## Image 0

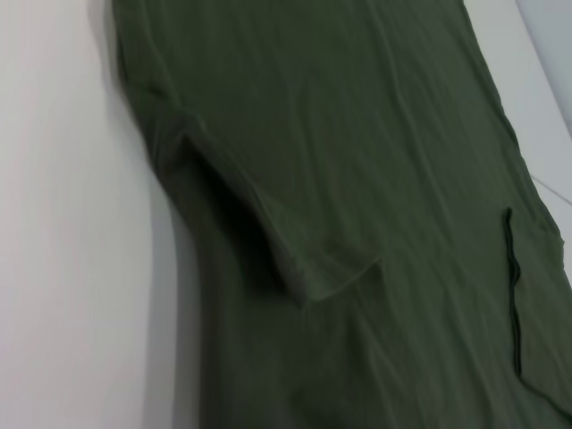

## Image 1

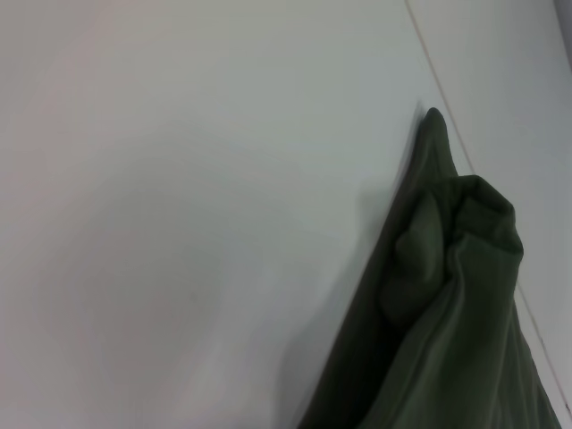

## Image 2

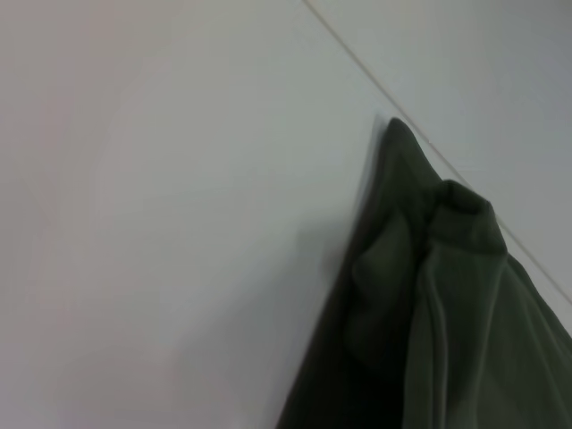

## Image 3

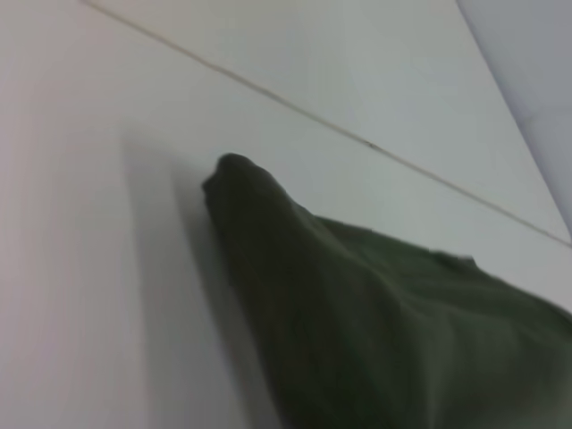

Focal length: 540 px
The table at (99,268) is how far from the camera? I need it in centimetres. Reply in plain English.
The camera is 19.2 centimetres from the table at (99,268).
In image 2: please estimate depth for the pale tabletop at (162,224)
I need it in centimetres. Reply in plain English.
Roughly 19.0 centimetres.
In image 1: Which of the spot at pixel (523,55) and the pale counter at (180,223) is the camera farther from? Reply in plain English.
That's the spot at pixel (523,55).
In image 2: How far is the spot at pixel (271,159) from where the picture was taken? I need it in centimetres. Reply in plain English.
It's about 24.0 centimetres away.
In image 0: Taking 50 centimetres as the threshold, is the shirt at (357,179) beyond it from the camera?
no
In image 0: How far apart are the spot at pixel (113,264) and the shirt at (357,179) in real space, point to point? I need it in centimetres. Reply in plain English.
18.1 centimetres or so.
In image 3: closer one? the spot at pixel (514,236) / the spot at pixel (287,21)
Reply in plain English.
That would be the spot at pixel (287,21).
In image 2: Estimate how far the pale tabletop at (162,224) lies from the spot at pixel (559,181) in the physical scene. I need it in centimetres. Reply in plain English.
Estimated: 41.5 centimetres.
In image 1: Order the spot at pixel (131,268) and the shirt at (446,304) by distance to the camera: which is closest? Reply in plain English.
The closer one is the spot at pixel (131,268).
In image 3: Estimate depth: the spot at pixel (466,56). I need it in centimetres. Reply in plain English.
I'd estimate 76.8 centimetres.
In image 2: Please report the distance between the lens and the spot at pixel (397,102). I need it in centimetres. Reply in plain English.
Depth: 33.5 centimetres.
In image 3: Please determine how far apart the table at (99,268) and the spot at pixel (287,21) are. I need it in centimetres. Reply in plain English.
Looks like 27.8 centimetres.
